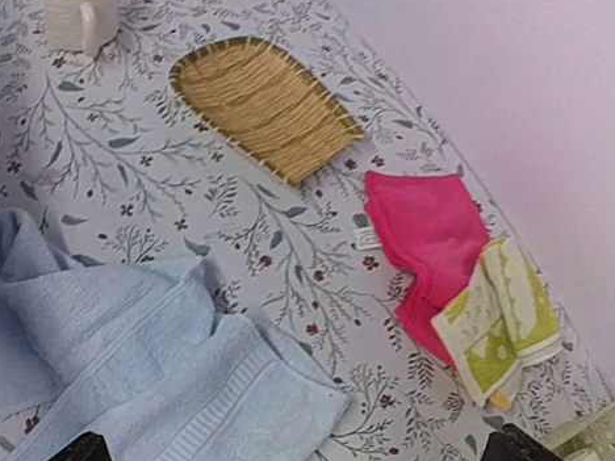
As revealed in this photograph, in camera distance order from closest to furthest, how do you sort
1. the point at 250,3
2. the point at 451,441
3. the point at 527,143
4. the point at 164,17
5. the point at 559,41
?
the point at 451,441, the point at 559,41, the point at 527,143, the point at 164,17, the point at 250,3

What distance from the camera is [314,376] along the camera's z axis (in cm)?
37.7

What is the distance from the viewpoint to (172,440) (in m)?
0.313

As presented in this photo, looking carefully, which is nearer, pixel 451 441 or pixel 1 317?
pixel 1 317

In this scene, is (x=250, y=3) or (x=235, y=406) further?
(x=250, y=3)

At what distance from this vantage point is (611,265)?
44.5 centimetres

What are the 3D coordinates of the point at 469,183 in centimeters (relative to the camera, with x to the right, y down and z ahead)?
(21.7, -6.3, 57.1)

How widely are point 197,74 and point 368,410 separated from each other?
40.5cm

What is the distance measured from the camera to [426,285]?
411 millimetres

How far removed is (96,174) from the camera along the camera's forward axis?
409 mm

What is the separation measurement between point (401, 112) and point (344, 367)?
0.368m

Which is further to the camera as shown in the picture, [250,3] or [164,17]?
[250,3]

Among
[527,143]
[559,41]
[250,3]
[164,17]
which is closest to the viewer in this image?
[559,41]

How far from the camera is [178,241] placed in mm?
402

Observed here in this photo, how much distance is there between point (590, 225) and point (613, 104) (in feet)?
0.474

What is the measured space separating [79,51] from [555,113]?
582 mm

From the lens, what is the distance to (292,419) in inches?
13.65

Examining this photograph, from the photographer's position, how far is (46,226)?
0.365 m

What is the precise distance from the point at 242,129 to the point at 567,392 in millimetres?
491

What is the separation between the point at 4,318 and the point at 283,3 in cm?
60.1

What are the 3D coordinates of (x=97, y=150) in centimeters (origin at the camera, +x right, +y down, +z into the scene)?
(-21.5, -8.3, 42.2)

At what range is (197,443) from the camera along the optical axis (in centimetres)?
31.9

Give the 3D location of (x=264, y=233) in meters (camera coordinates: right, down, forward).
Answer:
(-0.042, 0.003, 0.436)
